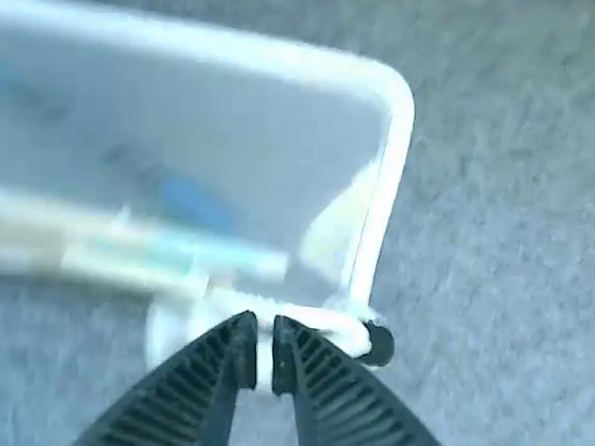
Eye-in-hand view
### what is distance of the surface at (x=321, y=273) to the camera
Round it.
Roughly 0.26 metres

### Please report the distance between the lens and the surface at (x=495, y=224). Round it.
Roughly 0.27 metres

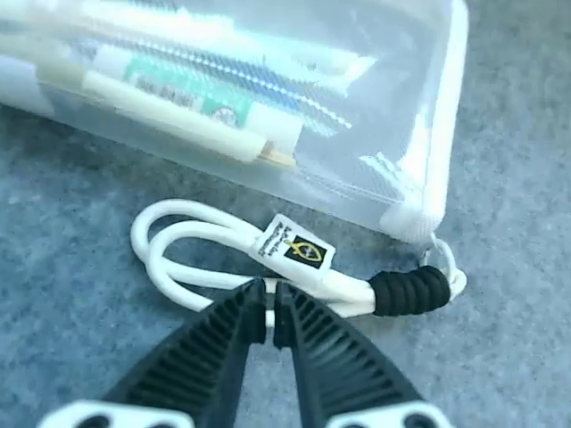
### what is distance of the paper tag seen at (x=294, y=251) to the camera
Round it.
Roughly 0.14 metres

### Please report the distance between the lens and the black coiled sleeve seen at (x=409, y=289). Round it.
Roughly 0.15 metres

